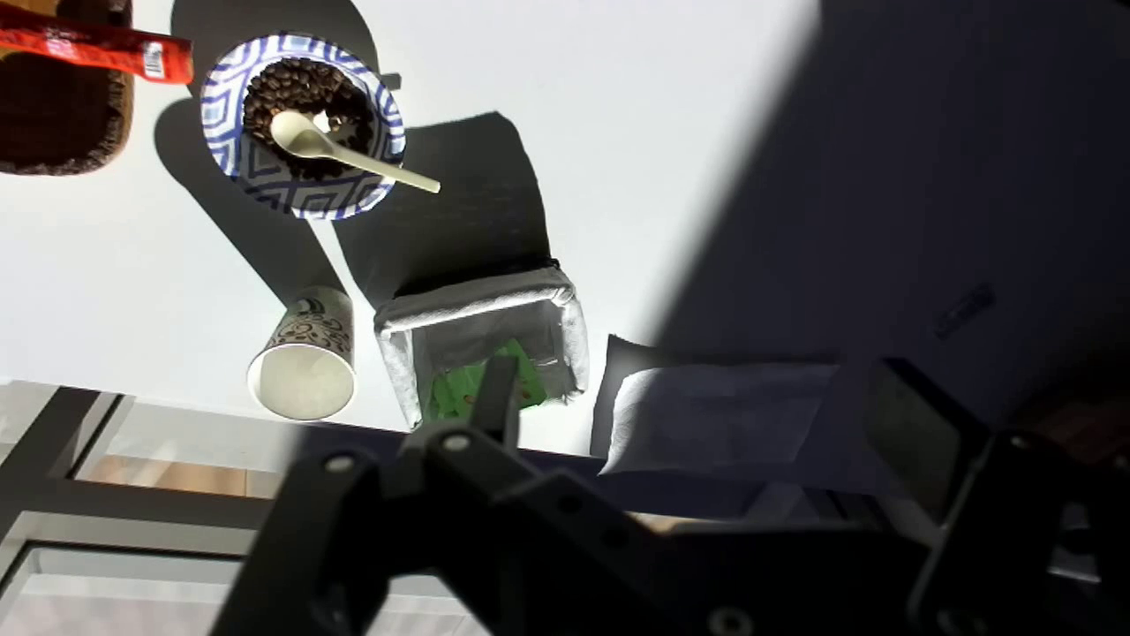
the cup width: 8.0 centimetres
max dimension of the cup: 11.7 centimetres
